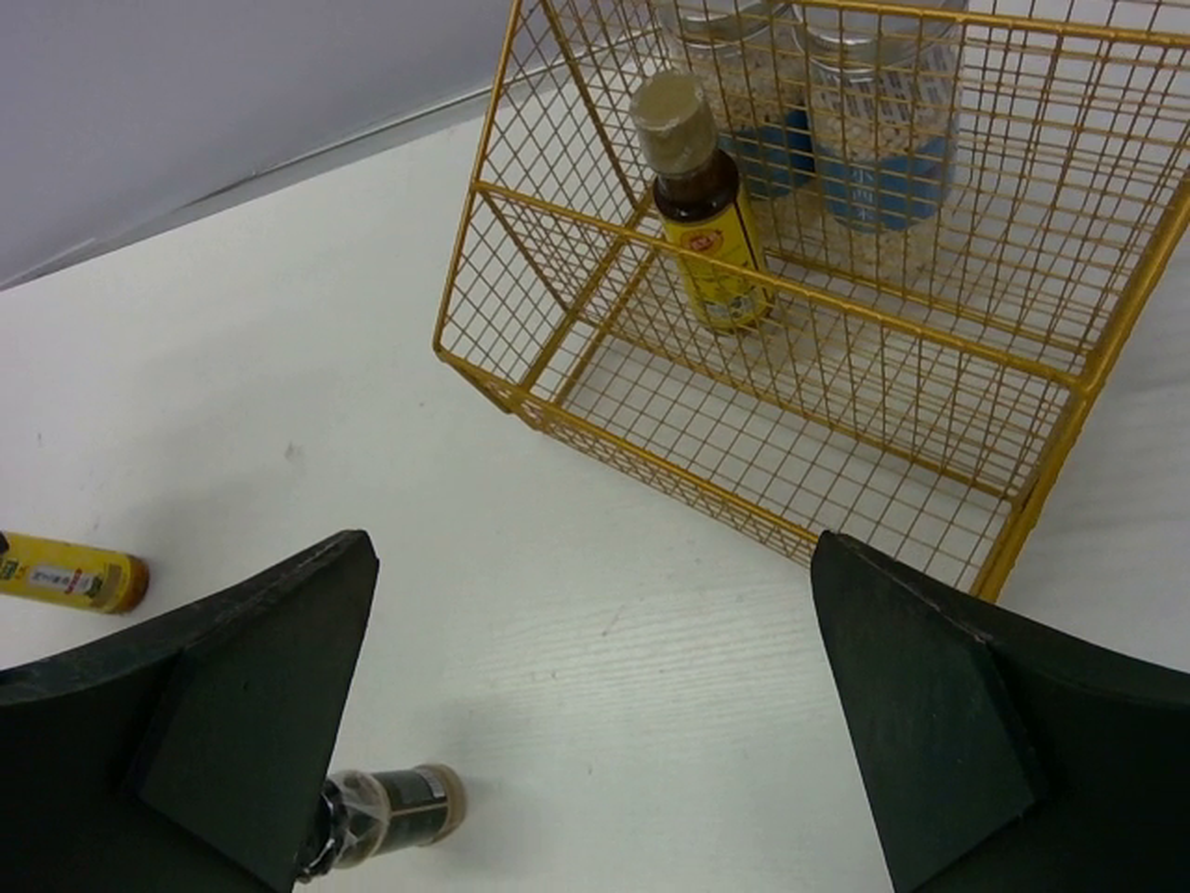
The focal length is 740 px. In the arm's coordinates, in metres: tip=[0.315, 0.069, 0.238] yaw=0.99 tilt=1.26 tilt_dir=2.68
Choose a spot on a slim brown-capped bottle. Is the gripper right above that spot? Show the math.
Slim brown-capped bottle: at (700, 199)
Going straight down, the gripper lands at: (770, 659)
Gap right in the picture ≈ 0.009 m, after correcting for the viewing angle (in raw pixels, the point is left of the landing spot)
Gap up in the picture ≈ 0.161 m
Picture right, in the arm's axes = (cos(yaw), sin(yaw)) = (cos(0.99), sin(0.99)) = (0.549, 0.836)
Picture up, in the arm's axes = (-sin(yaw), cos(yaw)) = (-0.836, 0.549)
Move = gap right × picture right + gap up × picture up = 0.009 × (0.549, 0.836) + 0.161 × (-0.836, 0.549) = (-0.130, 0.096) m
Target = tip + move = (0.315, 0.069) + (-0.130, 0.096) = (0.185, 0.165) m
Length of the move = √((-0.130)² + 0.096²) = 0.162 m
Lined up (within 0.02 m)? 0.162 ≥ 0.02, so no
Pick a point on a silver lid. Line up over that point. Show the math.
Silver lid: at (841, 38)
Going straight down, the gripper lands at: (770, 659)
Gap right in the picture ≈ 0.068 m
Gap up in the picture ≈ 0.180 m
Picture right, in the arm's axes = (cos(yaw), sin(yaw)) = (cos(0.99), sin(0.99)) = (0.549, 0.836)
Picture up, in the arm's axes = (-sin(yaw), cos(yaw)) = (-0.836, 0.549)
Move = gap right × picture right + gap up × picture up = 0.068 × (0.549, 0.836) + 0.180 × (-0.836, 0.549) = (-0.113, 0.156) m
Target = tip + move = (0.315, 0.069) + (-0.113, 0.156) = (0.202, 0.225) m
Length of the move = √((-0.113)² + 0.156²) = 0.193 m
Lined up before the move (within 0.02 m)? 0.193 ≥ 0.02, so no
